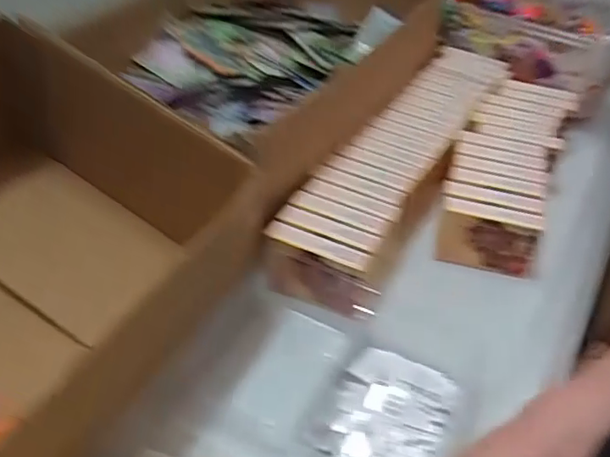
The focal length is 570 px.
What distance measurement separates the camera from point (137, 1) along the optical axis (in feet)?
2.297

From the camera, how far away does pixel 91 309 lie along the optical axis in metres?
0.583

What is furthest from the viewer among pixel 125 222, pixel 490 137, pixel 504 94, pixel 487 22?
pixel 487 22

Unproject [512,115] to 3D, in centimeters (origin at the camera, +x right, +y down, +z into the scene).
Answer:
(24.1, -13.1, 65.9)

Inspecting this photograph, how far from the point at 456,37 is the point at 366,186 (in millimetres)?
363

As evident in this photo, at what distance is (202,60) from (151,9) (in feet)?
0.345

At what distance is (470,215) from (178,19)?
1.460 feet

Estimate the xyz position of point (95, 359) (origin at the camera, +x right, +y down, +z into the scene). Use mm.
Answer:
(-157, 98, 427)

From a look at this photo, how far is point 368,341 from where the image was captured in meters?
0.491

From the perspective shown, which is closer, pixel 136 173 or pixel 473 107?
pixel 136 173

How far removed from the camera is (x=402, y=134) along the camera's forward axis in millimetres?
619

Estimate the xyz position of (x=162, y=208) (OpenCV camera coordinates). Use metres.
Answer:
(-0.129, -0.018, 0.514)

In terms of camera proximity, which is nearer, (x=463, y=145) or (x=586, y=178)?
(x=463, y=145)

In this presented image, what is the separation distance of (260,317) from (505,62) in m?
0.492

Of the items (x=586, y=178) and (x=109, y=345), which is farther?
(x=586, y=178)

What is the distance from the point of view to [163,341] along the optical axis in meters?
0.442

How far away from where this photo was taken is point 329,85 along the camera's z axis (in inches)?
25.37

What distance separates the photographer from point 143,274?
0.567 m

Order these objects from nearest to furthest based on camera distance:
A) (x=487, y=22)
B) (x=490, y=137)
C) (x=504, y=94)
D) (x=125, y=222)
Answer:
1. (x=125, y=222)
2. (x=490, y=137)
3. (x=504, y=94)
4. (x=487, y=22)

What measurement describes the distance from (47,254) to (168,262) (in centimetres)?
12.9

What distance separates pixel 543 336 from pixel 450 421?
0.203 meters

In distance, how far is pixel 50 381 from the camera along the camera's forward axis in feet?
1.401

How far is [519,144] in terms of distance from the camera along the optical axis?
2.043 feet
